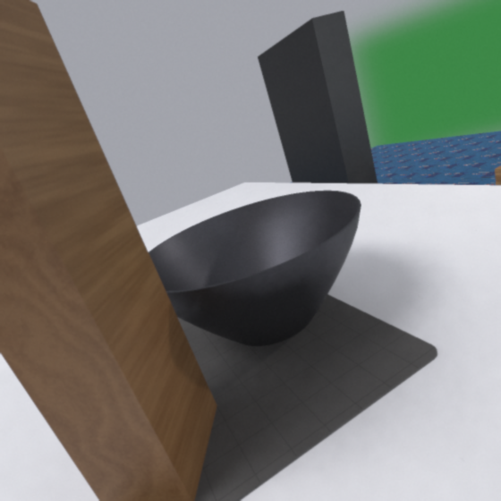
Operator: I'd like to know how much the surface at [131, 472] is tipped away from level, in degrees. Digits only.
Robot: 90
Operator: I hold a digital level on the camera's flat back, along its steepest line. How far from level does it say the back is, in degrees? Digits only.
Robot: 71
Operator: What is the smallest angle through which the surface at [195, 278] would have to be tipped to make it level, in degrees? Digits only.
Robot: 56
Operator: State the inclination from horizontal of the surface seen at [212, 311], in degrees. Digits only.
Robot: 61
